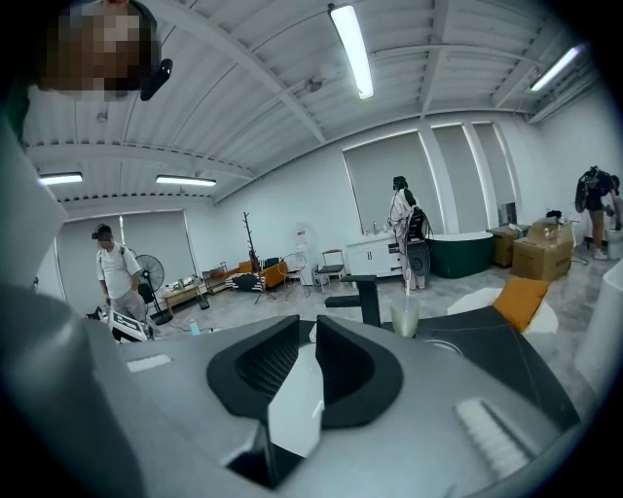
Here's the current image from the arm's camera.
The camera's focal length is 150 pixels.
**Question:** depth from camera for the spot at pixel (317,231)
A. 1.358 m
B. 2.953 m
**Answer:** B

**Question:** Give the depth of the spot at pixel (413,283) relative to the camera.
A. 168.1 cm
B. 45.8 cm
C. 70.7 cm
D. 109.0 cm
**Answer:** A

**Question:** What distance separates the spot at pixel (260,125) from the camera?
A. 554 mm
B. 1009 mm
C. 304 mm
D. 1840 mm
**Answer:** D

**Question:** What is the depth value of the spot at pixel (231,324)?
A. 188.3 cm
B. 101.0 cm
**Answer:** A

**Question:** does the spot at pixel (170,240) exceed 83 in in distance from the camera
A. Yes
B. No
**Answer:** A

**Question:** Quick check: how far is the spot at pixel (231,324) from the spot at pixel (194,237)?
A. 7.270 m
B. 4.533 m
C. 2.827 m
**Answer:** C

